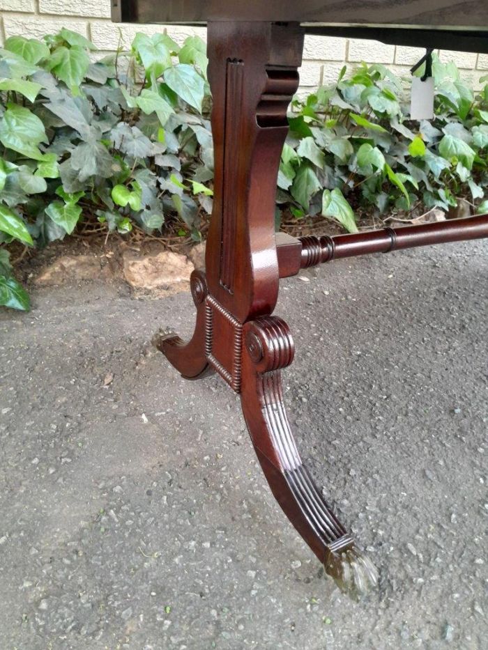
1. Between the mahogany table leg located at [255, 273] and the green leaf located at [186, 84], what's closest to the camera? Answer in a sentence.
Between the mahogany table leg located at [255, 273] and the green leaf located at [186, 84], the lens is nearest to the mahogany table leg.
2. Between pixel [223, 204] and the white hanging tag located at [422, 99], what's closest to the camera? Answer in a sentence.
Between pixel [223, 204] and the white hanging tag located at [422, 99], the lens is nearest to pixel [223, 204].
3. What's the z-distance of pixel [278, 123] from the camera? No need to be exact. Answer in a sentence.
The depth of pixel [278, 123] is 105 cm.
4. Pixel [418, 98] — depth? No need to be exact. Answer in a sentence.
The z-distance from the camera to pixel [418, 98] is 137 cm.
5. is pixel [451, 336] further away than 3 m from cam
Nope
